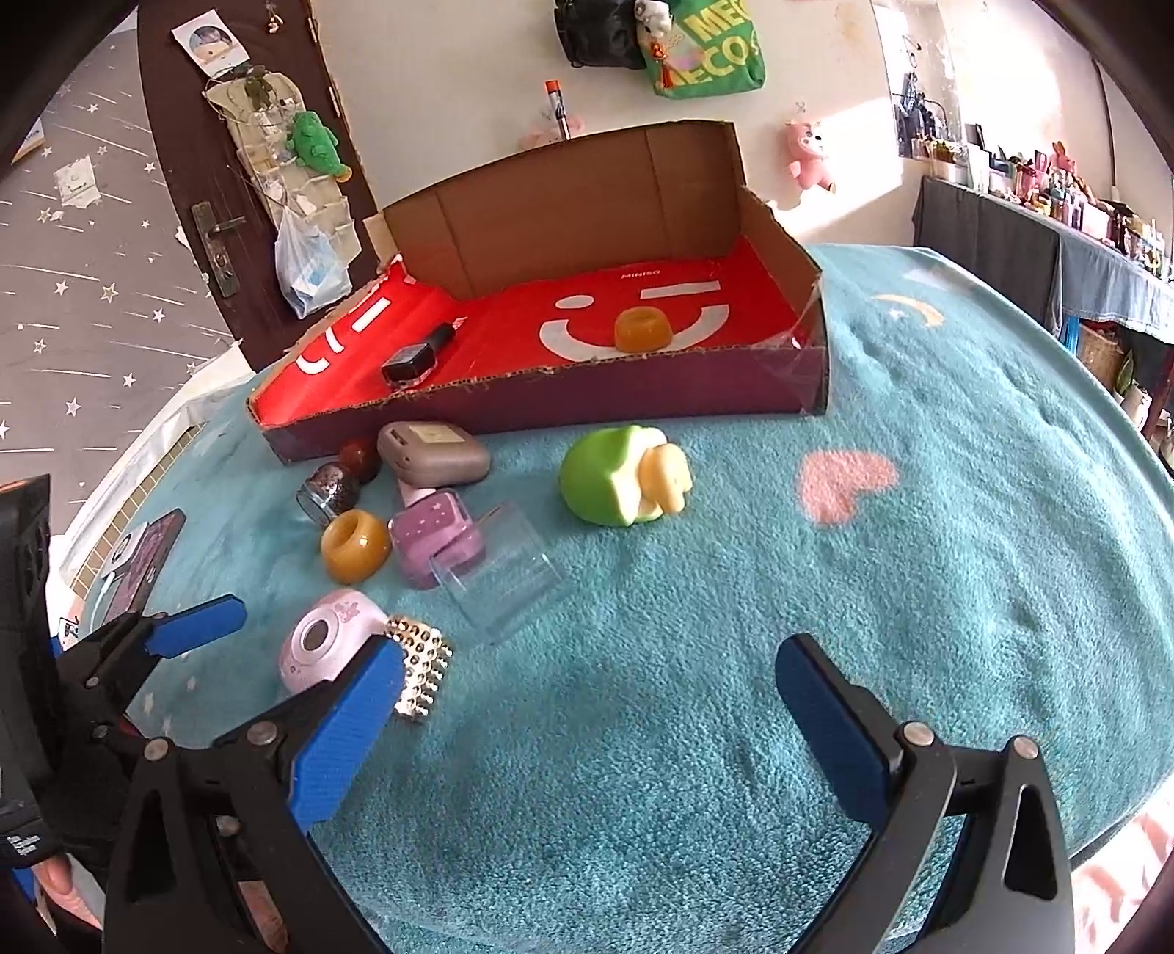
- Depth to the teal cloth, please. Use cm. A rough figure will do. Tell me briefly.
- About 11 cm.
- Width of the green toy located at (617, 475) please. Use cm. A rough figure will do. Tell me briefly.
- I'd estimate 5 cm.
